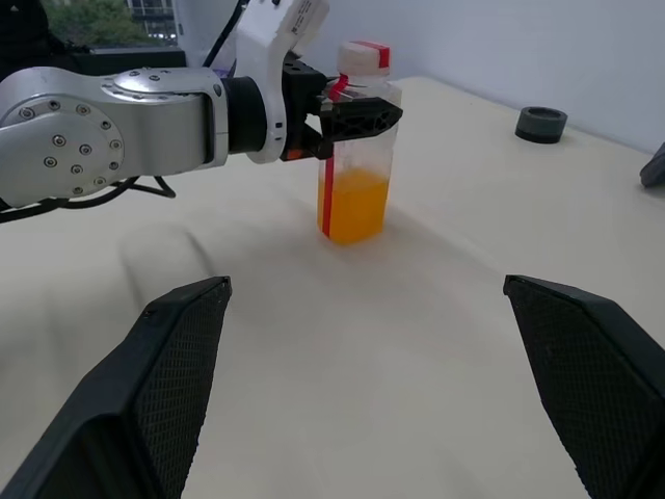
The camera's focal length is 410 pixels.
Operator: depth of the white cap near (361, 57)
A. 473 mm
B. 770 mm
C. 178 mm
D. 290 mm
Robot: D
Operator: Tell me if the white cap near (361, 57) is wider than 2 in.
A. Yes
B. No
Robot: B
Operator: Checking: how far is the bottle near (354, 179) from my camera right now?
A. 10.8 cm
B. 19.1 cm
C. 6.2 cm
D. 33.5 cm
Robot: D
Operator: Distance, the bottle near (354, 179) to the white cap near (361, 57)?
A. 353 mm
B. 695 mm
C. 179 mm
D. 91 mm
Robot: D
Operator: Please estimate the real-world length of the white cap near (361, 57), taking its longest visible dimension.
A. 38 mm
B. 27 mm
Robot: A
